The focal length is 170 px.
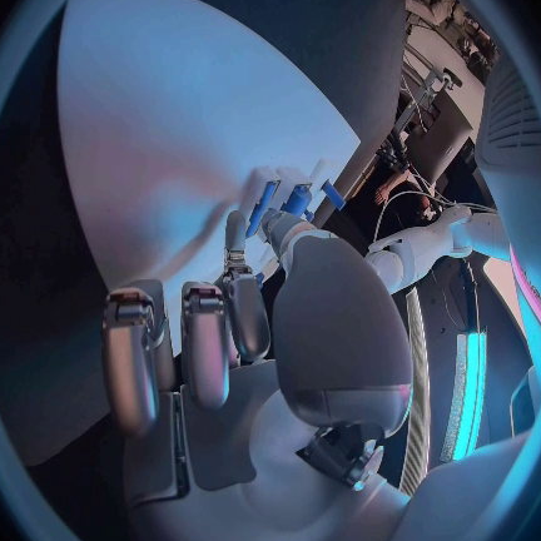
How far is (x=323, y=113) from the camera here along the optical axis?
123 mm

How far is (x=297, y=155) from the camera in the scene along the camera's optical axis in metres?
0.143

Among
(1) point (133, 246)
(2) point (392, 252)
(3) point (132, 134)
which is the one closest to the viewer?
(3) point (132, 134)

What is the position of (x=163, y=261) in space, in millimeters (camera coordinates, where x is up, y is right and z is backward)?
(5, -72, -100)

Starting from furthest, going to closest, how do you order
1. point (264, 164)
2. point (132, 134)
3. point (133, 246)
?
point (264, 164)
point (133, 246)
point (132, 134)

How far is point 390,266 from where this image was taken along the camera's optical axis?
30.6cm

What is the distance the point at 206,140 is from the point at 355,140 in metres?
0.278

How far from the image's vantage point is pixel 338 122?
15.4 centimetres

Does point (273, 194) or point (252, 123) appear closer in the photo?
point (252, 123)

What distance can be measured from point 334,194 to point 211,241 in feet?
0.634

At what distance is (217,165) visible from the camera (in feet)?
0.283

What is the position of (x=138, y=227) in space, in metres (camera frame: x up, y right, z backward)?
(0.017, -0.067, -0.069)

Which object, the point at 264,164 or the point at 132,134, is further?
the point at 264,164

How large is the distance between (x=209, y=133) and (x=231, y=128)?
0.013 meters

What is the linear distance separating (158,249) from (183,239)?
19 millimetres

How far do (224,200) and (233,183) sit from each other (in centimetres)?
1.2

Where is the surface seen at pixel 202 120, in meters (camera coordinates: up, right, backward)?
(0.054, -0.031, -0.061)

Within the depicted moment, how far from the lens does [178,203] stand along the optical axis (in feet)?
0.269

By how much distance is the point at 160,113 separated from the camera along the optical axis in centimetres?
4.5

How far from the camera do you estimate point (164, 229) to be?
0.280 feet

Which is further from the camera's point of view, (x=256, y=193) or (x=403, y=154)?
(x=403, y=154)

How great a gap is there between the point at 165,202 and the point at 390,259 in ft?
1.267

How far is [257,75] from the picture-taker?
0.203ft
